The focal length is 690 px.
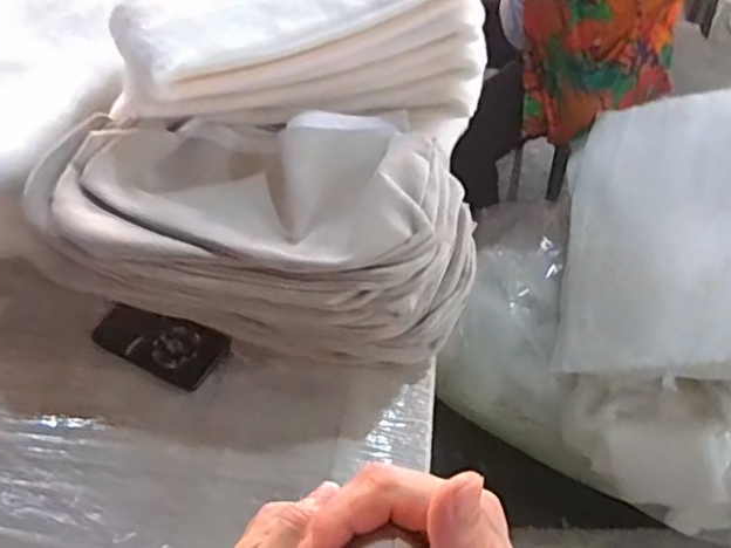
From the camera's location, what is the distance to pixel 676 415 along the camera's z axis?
45.56 inches

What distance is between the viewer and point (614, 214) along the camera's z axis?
123.0cm

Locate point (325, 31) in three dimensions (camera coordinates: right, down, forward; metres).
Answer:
(-0.050, -0.306, 0.869)

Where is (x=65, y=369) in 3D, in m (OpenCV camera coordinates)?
(-0.373, 0.119, 0.883)

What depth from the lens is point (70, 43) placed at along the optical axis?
1.021 metres

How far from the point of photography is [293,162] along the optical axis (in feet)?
2.773

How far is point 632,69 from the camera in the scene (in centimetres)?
140.6

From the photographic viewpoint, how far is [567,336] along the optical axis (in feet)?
4.039

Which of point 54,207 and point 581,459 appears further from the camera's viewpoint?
point 581,459

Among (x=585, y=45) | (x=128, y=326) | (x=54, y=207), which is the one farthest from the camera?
(x=585, y=45)

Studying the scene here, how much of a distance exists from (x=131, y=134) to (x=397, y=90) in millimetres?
359

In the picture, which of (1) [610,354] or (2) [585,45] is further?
(2) [585,45]

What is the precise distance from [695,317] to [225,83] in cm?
78.1

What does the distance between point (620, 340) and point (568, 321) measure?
0.424 feet

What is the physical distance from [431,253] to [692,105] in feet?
2.850

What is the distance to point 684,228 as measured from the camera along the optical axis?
1.092 m

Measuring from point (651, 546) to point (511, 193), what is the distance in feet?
3.504

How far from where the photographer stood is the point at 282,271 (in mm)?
745

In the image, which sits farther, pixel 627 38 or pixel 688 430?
pixel 627 38

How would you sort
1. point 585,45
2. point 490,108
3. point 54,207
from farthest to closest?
point 490,108
point 585,45
point 54,207

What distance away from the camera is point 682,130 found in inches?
50.08

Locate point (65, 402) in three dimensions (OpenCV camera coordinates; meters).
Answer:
(-0.362, 0.155, 0.856)

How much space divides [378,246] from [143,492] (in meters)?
0.360
